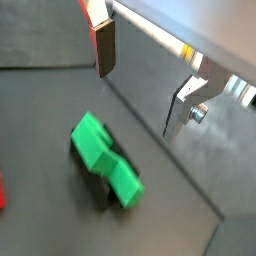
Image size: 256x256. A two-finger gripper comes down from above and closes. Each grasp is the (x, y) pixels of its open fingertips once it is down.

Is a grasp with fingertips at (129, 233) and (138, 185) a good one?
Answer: No

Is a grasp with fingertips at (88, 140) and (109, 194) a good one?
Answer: No

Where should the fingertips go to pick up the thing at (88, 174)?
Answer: [[82, 190], [112, 145]]

